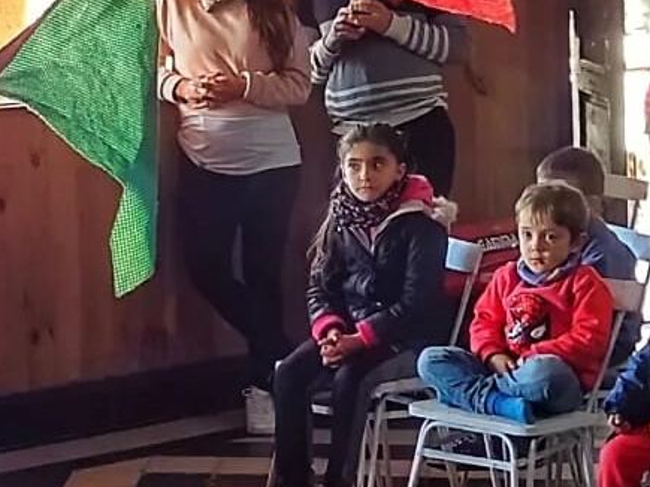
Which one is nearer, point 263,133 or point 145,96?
point 145,96

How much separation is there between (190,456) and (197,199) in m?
0.72

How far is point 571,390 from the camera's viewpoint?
477 cm

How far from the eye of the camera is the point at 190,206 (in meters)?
6.35

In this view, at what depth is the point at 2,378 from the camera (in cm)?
622

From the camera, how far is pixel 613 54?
280 inches

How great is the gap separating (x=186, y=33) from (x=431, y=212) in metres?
1.20

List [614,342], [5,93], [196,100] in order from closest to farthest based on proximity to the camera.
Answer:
[5,93] < [614,342] < [196,100]

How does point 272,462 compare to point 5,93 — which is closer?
point 5,93

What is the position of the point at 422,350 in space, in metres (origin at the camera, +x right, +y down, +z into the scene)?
(0.22, 0.24, 5.21)

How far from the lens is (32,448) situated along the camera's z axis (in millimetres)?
6217

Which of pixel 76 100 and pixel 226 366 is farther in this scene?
pixel 226 366

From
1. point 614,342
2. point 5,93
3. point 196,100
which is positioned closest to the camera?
point 5,93

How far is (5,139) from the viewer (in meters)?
6.11

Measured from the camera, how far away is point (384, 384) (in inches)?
205

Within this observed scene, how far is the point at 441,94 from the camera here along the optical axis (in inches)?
253

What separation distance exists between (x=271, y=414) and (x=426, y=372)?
149 centimetres

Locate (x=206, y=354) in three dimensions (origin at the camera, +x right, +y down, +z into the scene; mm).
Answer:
(-341, 322, 6653)

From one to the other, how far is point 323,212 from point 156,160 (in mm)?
5084

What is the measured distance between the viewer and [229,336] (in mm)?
6705

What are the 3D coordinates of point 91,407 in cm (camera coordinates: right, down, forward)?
(-65, 46, 640)

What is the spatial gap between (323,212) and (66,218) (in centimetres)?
87

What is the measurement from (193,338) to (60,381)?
457mm
